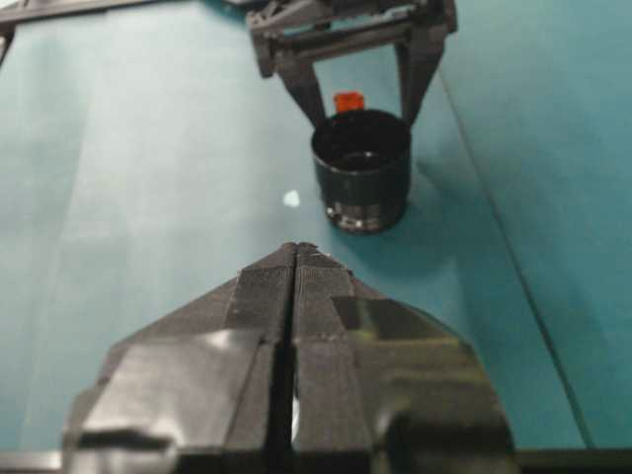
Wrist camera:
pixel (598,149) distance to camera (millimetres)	510
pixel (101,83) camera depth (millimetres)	651
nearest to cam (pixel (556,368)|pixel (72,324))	pixel (556,368)
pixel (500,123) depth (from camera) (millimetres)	544
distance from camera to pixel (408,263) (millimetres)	448
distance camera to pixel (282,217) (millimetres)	491
